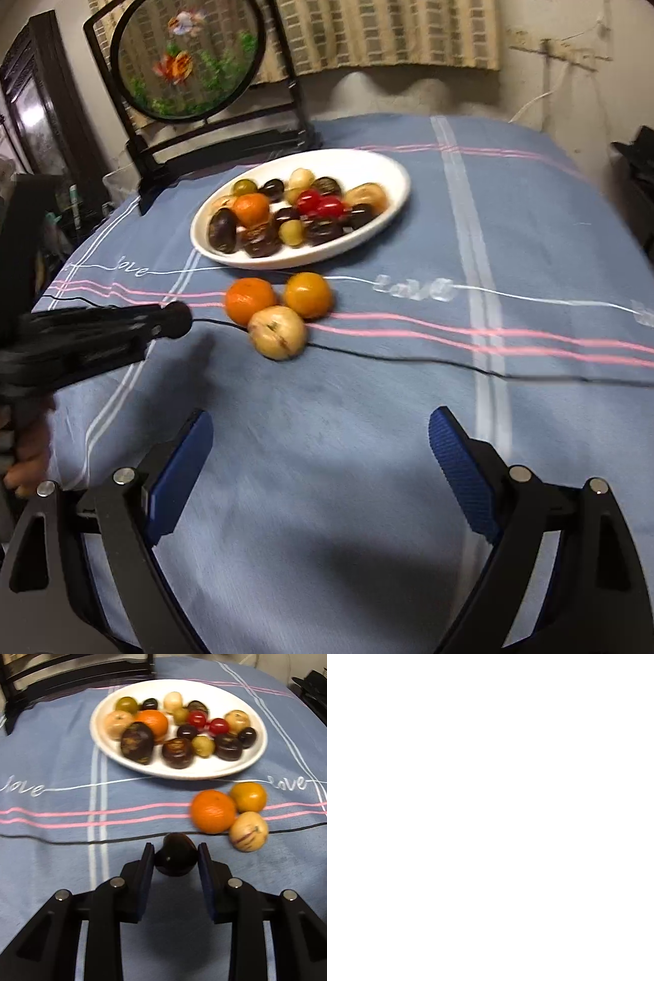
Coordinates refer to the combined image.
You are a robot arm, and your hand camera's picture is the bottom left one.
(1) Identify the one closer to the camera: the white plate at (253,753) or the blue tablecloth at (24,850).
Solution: The blue tablecloth
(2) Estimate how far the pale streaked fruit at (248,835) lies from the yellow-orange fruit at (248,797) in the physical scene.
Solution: 4.1 cm
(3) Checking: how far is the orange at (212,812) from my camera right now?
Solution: 16.6 cm
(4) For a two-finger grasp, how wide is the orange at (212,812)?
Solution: 4.6 cm
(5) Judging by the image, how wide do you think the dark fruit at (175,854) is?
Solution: 2.5 cm
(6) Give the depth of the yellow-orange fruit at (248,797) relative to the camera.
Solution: 18.1 cm
